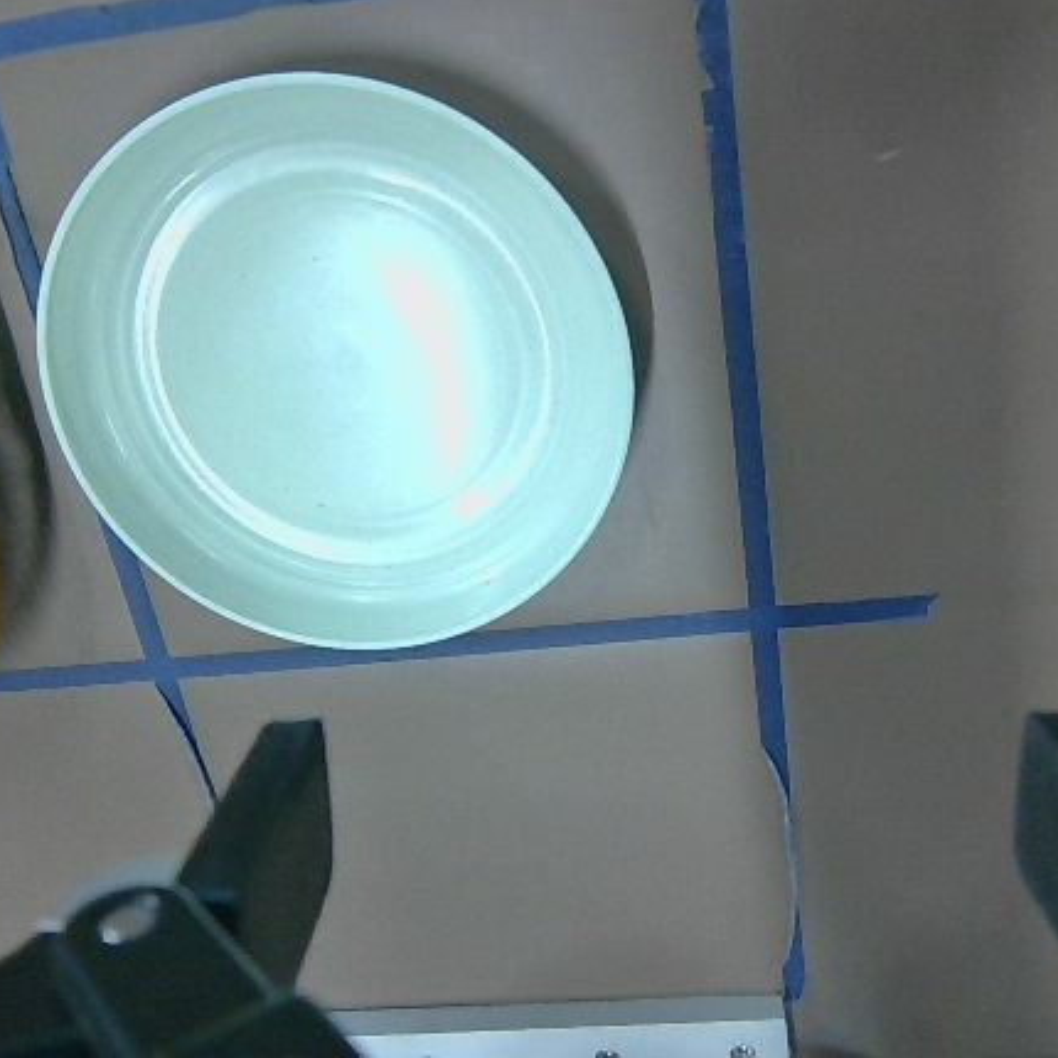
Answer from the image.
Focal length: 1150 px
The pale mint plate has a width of twenty centimetres.
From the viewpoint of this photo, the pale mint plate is thirty-nine centimetres away.
